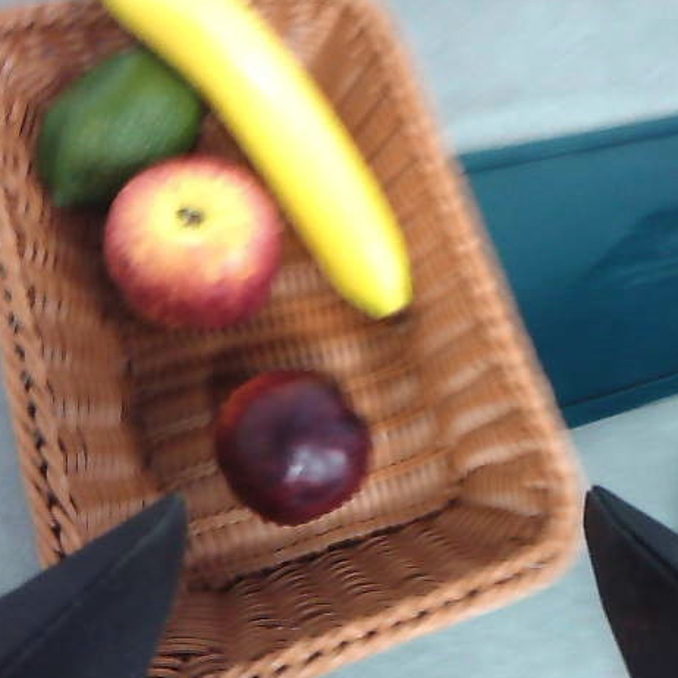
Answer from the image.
<question>For a 3.6 cm opening, is the round red-and-yellow apple narrow enough? Reply YES or NO.</question>
<answer>NO.</answer>
<question>Along the viewing direction, how far away is the round red-and-yellow apple? Round it.</question>
<answer>About 25 cm.</answer>
<question>distance from the round red-and-yellow apple at pixel x=191, y=238 to the long yellow banana at pixel x=267, y=135? Round it.</question>
<answer>About 7 cm.</answer>
